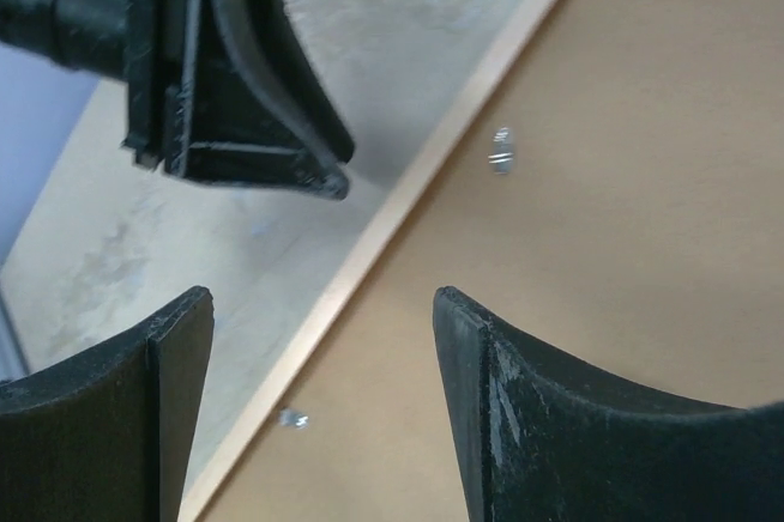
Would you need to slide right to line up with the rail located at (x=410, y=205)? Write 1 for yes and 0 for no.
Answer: 1
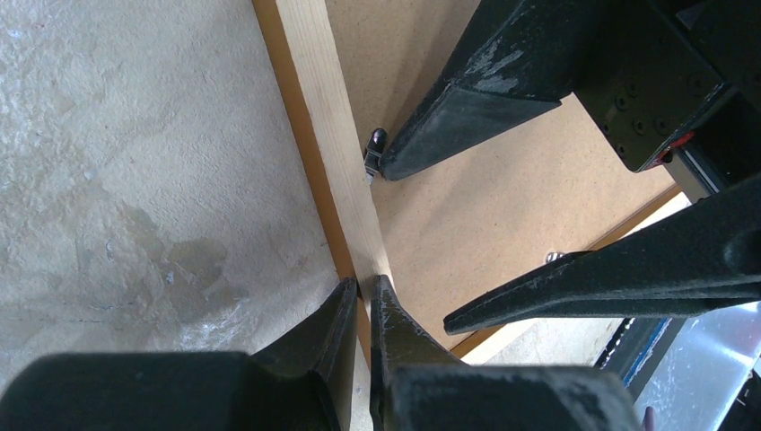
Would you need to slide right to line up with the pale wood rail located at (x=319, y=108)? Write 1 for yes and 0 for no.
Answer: 0
